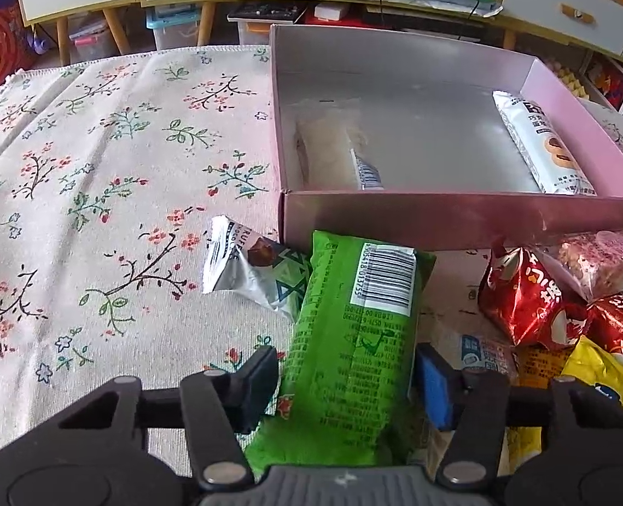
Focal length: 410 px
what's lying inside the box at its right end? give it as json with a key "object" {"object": "white snack packet with a cookie picture on it"}
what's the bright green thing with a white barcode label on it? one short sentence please it's a green packaged snack or food packet.
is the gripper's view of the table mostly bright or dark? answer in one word bright
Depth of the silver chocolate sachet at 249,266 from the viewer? It's roughly 17.9 cm from the lens.
